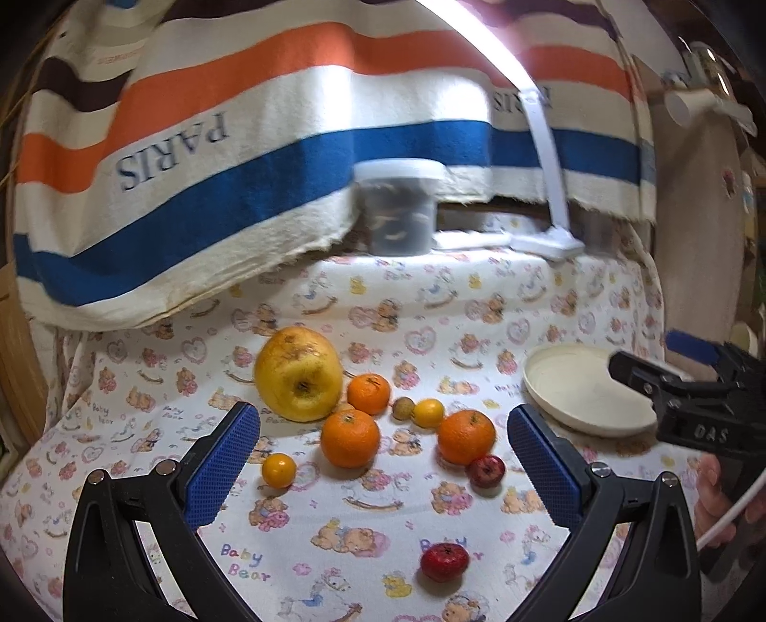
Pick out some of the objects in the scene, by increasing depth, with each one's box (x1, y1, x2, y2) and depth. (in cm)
1. small red fruit: [420, 543, 470, 583]; 11.6 cm
2. small red fruit: [467, 455, 506, 489]; 18.6 cm
3. small yellow fruit: [262, 453, 296, 489]; 18.7 cm
4. orange fruit: [437, 410, 496, 466]; 20.4 cm
5. orange fruit: [320, 410, 381, 468]; 20.7 cm
6. large yellow fruit: [254, 326, 343, 422]; 24.1 cm
7. small yellow fruit: [413, 399, 445, 428]; 25.5 cm
8. small yellow fruit: [392, 397, 415, 421]; 26.8 cm
9. orange fruit: [347, 374, 391, 415]; 27.3 cm
10. clear plastic container: [354, 159, 446, 256]; 29.3 cm
11. white plate: [524, 344, 656, 438]; 29.7 cm

